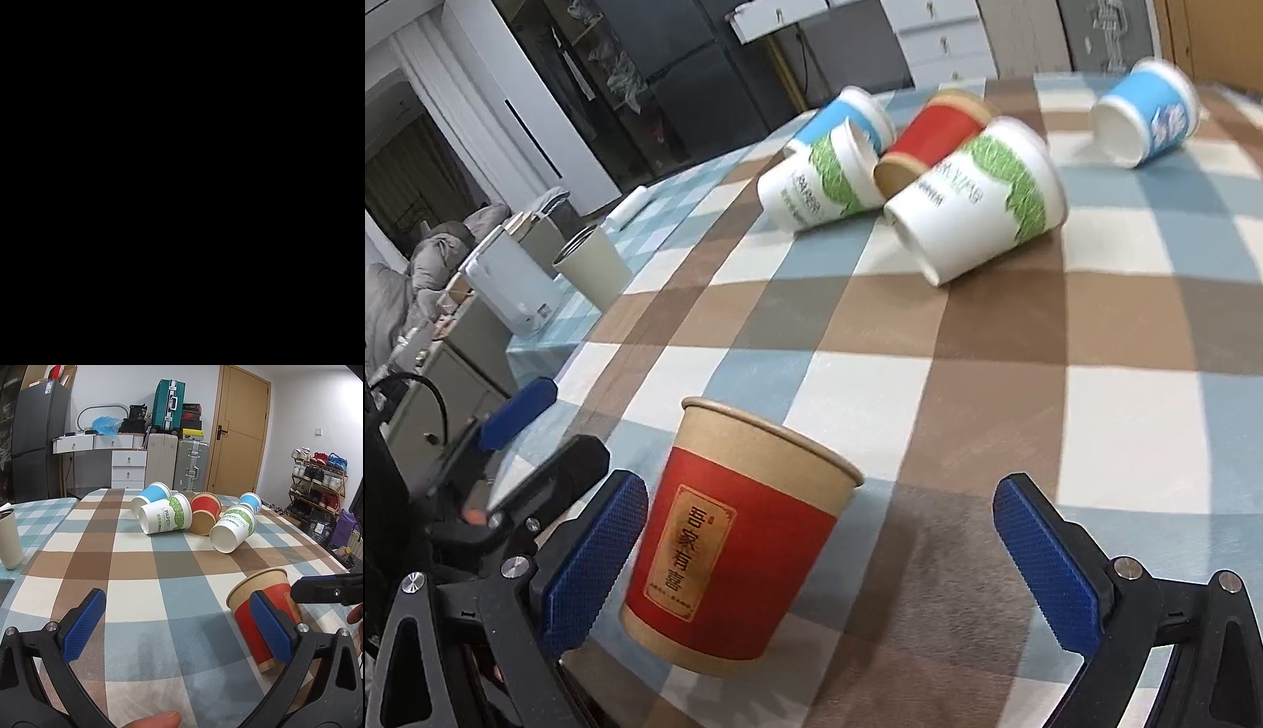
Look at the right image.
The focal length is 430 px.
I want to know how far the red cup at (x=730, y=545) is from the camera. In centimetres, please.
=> 12.1 cm.
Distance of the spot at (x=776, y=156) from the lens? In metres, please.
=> 0.512 m.
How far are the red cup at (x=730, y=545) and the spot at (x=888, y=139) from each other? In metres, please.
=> 0.373 m.
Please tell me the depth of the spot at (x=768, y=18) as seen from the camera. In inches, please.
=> 55.0 in.
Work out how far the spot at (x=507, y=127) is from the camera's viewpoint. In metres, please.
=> 2.689 m.
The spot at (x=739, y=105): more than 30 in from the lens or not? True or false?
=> True.
